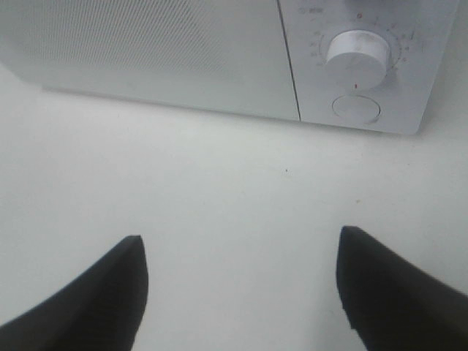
Distance from the end of the fingers to the white dial at pixel (358, 54), please. Use inches. Round it. Say it as you would aloud. Answer: Six inches
